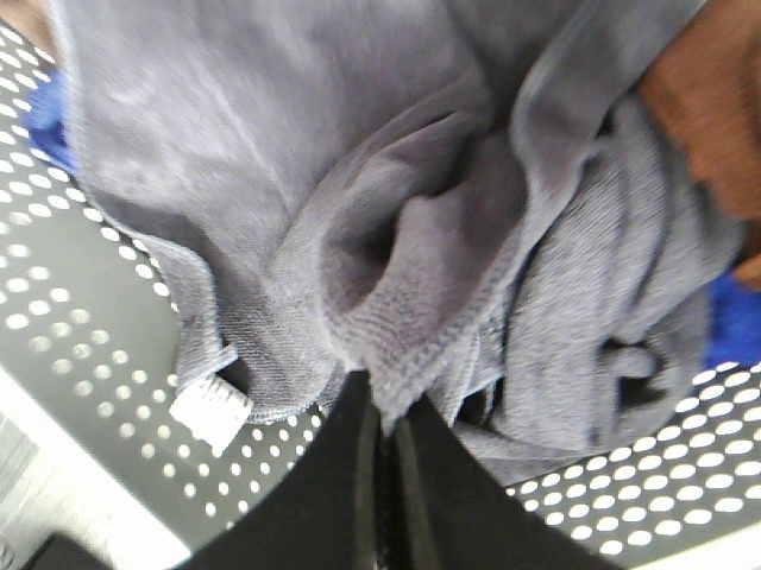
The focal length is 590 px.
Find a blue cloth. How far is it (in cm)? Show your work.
Position in the image: (735, 305)
Edges: (733, 278), (733, 360)
Span in the image = 360 - 278 = 82 px
True span ≈ 3.2 cm
Distance = focal length · true span / span in the image = 590 · 3.2 / 82 = 23.0 cm
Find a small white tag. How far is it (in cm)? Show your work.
Position in the image: (209, 406)
Edges: (188, 387), (237, 431)
Span in the image = √((237 - 188)² + (431 - 387)²) = 66 px
True span ≈ 2.5 cm
Distance = focal length · true span / span in the image = 590 · 2.5 / 66 = 22.3 cm
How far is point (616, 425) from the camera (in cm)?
22.0
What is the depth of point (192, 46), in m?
0.231
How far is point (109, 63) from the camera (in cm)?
22.9
